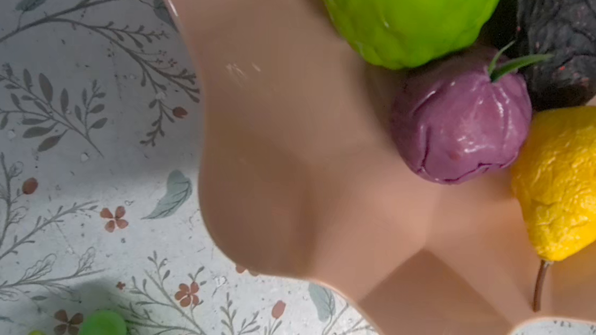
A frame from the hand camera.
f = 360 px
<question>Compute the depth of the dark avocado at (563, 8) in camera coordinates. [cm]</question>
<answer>13.9</answer>
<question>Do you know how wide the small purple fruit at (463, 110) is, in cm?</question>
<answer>5.3</answer>
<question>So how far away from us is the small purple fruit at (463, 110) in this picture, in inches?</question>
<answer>5.3</answer>
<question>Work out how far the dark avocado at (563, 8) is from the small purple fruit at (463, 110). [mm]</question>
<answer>55</answer>
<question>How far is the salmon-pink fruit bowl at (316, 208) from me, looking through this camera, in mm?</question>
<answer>152</answer>
